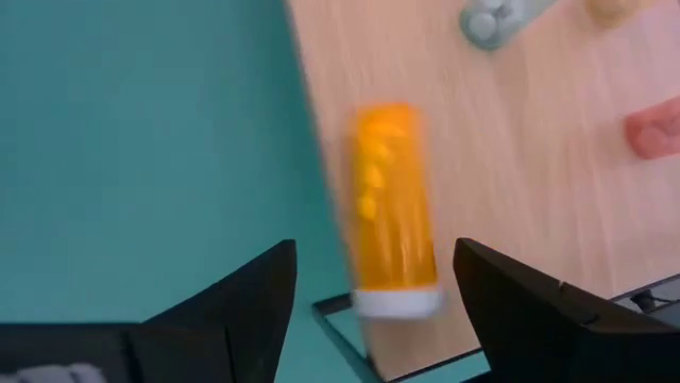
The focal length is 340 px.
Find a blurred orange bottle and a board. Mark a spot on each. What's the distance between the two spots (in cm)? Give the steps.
Blurred orange bottle: at (393, 207), depth ≈ 10.7 cm
Board: at (531, 192), depth ≈ 13.6 cm
Gap across the image ≈ 6.0 cm
Depth gap = 13.6 − 10.7 = 2.9 cm
Total distance = √(gap across the image² + depth gap²) = √(6.0² + 2.9²) = 6.7 cm
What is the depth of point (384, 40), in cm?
13.1
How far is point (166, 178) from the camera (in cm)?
24.0
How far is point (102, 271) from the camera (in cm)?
22.4
